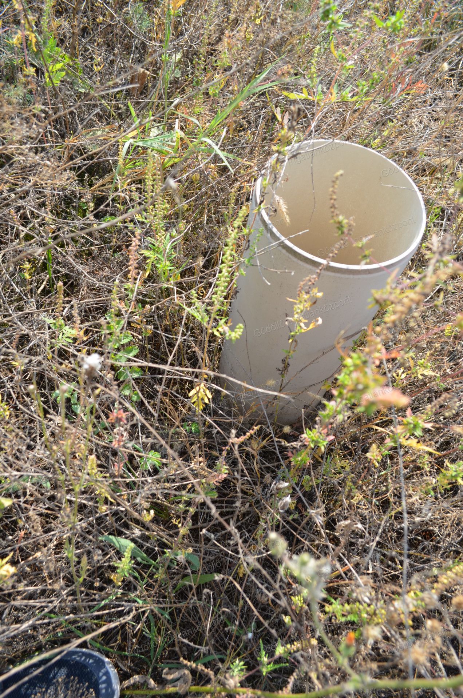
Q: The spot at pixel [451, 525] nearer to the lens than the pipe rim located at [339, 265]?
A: No.
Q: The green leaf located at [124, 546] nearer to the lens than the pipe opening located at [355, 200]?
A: Yes.
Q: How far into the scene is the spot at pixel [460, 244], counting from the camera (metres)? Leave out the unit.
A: 1.011
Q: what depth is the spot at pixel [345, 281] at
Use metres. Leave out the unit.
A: 0.700
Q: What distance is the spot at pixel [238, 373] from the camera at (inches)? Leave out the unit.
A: 35.8
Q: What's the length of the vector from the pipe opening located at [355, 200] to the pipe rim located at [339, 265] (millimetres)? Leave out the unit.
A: 236
